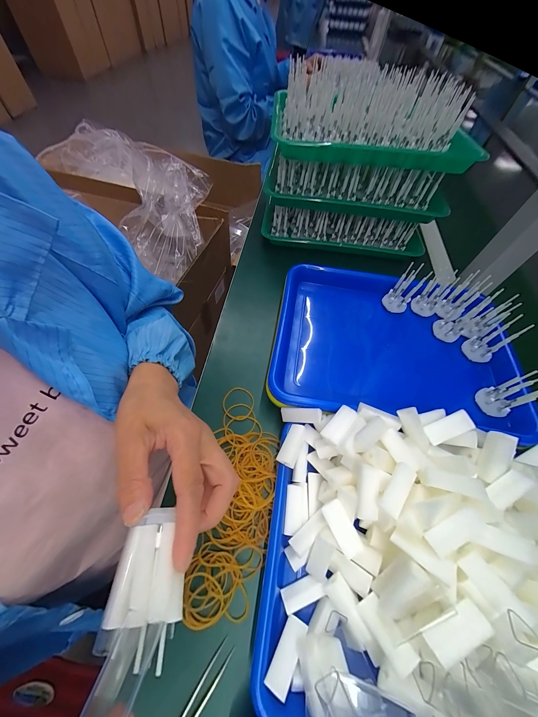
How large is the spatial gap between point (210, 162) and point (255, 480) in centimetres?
105.2

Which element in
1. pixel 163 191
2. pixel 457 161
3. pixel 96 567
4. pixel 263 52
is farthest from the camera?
pixel 263 52

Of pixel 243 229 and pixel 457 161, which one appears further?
pixel 243 229

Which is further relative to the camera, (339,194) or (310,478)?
(339,194)

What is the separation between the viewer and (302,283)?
0.420 m

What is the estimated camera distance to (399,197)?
43.5 cm

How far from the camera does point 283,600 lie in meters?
0.230

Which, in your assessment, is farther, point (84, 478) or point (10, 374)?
point (84, 478)

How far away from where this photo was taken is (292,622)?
0.711ft

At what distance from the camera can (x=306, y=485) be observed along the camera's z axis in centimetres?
27.1

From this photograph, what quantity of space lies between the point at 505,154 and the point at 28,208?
209.7 centimetres

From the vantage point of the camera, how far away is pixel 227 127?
2.996 feet

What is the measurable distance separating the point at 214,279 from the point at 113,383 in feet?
1.836

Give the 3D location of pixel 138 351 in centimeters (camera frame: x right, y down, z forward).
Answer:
(-13.5, -0.7, 25.4)

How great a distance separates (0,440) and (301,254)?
1.665 feet

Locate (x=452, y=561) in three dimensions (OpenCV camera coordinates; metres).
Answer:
(0.147, 0.163, 0.197)

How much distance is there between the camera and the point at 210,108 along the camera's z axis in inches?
36.64

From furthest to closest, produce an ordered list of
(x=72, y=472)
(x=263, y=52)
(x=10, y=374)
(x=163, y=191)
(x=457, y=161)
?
(x=263, y=52) → (x=163, y=191) → (x=457, y=161) → (x=72, y=472) → (x=10, y=374)

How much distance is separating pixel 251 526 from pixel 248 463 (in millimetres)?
61

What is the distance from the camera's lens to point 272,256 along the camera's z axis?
1.766 ft

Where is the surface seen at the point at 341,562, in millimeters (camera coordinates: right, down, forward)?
(69, 193, 234)

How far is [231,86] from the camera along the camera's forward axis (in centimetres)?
81.7

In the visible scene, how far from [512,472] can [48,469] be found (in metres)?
0.400
